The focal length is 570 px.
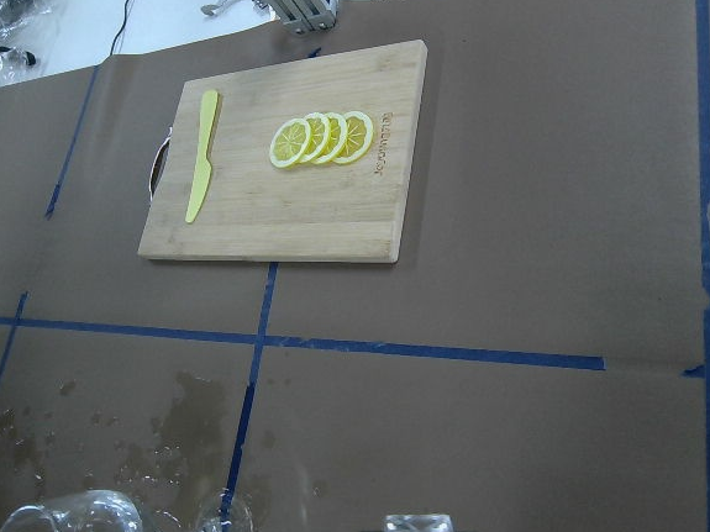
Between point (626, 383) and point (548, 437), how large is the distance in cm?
7.1

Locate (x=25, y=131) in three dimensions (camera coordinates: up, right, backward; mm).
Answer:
(213, -520, -911)

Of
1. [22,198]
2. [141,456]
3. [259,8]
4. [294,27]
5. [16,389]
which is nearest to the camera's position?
[141,456]

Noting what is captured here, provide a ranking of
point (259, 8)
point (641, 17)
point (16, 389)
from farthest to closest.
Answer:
point (259, 8)
point (16, 389)
point (641, 17)

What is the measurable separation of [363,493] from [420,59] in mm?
420

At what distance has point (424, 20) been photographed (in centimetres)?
61.4

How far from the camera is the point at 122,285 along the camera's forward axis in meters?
0.699

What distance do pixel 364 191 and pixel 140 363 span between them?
0.321 m

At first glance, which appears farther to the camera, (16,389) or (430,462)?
(16,389)

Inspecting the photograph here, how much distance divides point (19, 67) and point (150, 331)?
2.736 ft

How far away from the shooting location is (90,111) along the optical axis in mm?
847

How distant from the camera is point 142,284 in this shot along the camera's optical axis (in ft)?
2.245

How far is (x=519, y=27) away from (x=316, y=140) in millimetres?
231

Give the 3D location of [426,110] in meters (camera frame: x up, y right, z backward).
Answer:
(0.158, 0.073, -0.577)

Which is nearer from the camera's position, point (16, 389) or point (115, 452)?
point (115, 452)

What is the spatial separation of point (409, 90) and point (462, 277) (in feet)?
0.668

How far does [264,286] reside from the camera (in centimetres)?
60.1

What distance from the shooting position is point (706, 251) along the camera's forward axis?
422mm

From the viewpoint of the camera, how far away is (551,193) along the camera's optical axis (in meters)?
0.491

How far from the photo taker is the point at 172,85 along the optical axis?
778mm

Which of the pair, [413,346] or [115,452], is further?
[115,452]

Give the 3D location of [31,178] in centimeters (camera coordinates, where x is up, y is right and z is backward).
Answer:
(13.1, -48.2, -86.3)

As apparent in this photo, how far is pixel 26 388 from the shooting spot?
2.360ft
